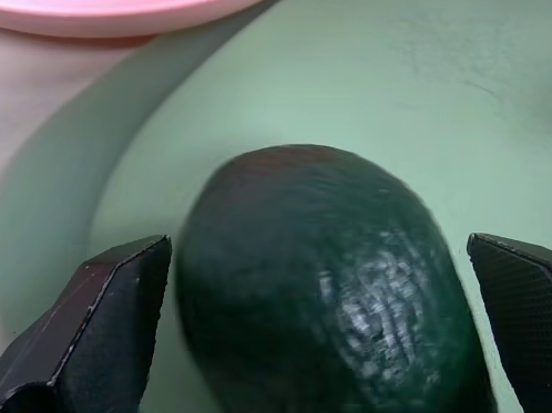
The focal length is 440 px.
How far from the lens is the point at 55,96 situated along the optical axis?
0.144 m

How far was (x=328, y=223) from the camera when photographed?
0.243ft

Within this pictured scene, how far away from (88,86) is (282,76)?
0.218 ft

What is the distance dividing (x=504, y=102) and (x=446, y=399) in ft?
0.454

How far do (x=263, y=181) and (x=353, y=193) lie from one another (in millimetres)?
17

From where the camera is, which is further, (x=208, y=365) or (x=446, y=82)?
(x=446, y=82)

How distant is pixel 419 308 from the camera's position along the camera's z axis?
70mm

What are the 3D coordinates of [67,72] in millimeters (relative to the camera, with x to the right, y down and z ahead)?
(-71, -46, 148)

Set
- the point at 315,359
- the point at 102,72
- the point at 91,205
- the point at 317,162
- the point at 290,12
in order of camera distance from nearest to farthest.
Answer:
the point at 315,359 → the point at 317,162 → the point at 91,205 → the point at 102,72 → the point at 290,12

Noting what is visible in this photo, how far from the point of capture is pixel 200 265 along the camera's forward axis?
8.1 cm

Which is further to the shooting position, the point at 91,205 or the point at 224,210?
the point at 91,205

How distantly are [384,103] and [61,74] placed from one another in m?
0.113

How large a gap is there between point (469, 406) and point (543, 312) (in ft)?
0.066

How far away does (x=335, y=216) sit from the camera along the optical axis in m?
0.075

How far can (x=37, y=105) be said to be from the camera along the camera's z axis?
5.58 inches

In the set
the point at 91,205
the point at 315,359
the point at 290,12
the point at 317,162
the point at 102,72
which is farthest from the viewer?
the point at 290,12

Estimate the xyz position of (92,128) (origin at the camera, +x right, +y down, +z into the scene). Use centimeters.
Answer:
(-5.9, -2.5, 13.9)

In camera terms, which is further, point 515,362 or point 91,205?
point 91,205

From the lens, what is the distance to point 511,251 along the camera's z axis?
3.26 inches

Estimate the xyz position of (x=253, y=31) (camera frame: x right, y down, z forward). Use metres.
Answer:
(-0.008, -0.065, 0.163)

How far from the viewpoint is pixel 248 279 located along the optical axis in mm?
74

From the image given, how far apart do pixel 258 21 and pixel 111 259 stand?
0.396 feet

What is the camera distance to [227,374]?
76mm
